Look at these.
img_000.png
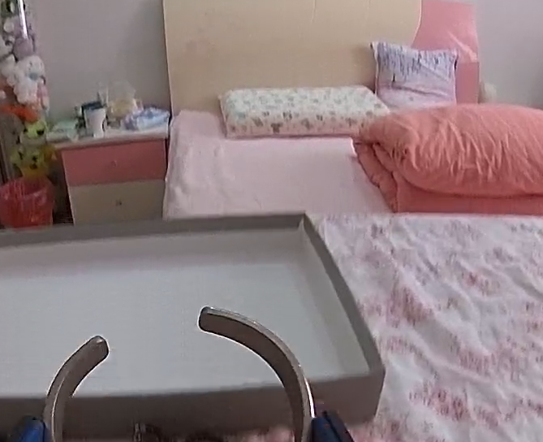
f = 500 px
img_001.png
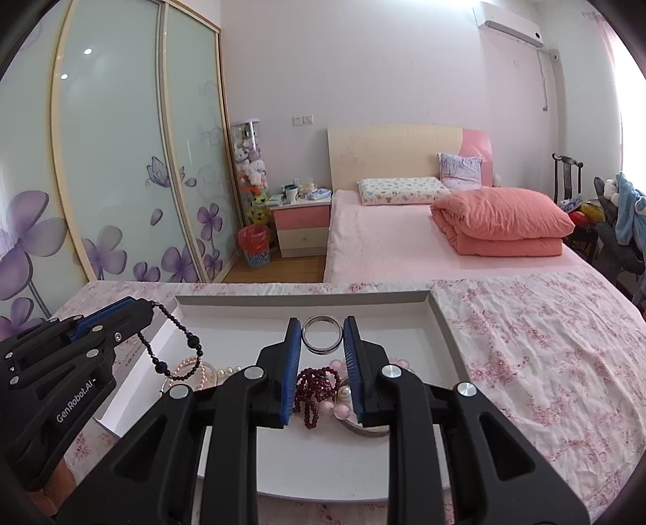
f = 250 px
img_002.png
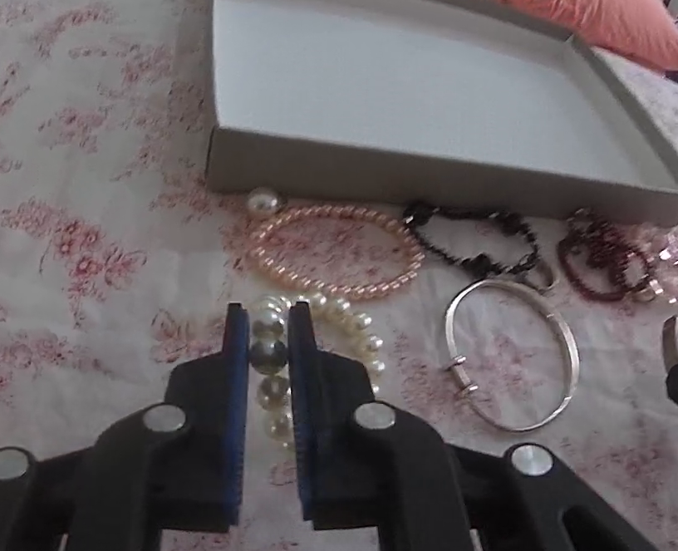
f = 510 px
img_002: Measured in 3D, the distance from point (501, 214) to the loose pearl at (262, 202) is 0.123 meters.
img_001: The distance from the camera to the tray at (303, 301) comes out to 0.285 meters.
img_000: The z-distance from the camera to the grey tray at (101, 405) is 0.224 meters.
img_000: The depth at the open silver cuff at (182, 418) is 0.234 meters.
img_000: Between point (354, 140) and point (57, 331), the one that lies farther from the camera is point (354, 140).
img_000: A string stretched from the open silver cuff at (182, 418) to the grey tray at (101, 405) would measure 0.041 meters.
